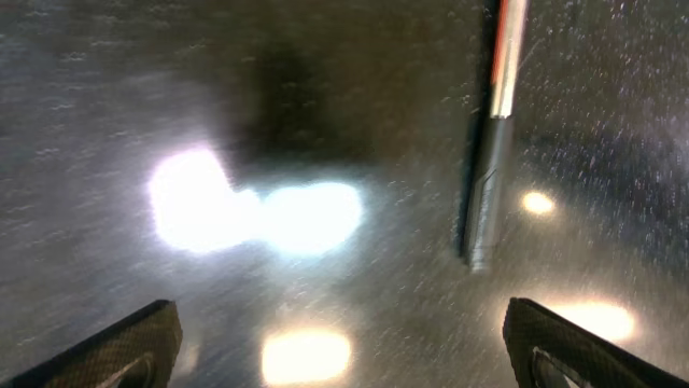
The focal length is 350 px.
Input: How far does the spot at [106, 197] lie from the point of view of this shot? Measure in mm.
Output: The spot at [106, 197] lies at roughly 162mm from the camera.
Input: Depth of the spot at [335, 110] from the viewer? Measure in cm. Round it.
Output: The estimated depth of the spot at [335, 110] from the camera is 17cm.
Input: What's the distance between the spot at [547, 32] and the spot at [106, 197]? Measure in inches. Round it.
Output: The 3D distance between the spot at [547, 32] and the spot at [106, 197] comes to 9in.
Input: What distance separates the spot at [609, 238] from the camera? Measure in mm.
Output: The distance between the lens and the spot at [609, 238] is 211mm.
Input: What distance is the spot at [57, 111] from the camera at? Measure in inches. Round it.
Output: The camera sees the spot at [57, 111] at a depth of 6in.
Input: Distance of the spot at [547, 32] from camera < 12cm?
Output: no
